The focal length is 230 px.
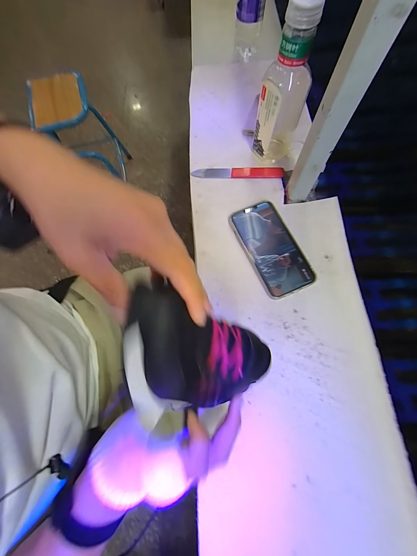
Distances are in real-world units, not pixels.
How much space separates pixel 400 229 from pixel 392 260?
0.079 metres

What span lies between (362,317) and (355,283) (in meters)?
0.051

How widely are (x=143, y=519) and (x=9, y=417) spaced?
35.81 inches

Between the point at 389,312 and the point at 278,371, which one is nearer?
the point at 278,371

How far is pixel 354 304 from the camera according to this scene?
0.350 m

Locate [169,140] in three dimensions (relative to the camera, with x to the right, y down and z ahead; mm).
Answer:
(-232, -811, 1383)

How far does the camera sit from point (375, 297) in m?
0.427

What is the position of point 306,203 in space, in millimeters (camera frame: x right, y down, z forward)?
(169, -129, 404)

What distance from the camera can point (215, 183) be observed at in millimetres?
428

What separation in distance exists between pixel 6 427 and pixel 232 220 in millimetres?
373

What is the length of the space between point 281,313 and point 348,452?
0.187 metres

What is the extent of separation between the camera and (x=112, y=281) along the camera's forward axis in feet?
0.582

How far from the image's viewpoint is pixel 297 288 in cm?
35.4

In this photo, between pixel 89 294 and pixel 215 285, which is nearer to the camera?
pixel 215 285

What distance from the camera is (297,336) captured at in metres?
0.340

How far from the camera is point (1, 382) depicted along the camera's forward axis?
22.0 cm

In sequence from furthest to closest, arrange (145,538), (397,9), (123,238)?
1. (145,538)
2. (397,9)
3. (123,238)

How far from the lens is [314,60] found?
0.661 metres

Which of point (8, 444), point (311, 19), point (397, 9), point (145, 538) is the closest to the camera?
point (397, 9)

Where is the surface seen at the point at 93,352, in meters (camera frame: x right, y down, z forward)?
(-0.199, 0.129, 0.403)

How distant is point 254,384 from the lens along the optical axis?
1.050ft

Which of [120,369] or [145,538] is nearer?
[120,369]

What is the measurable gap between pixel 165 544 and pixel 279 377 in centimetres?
95.5
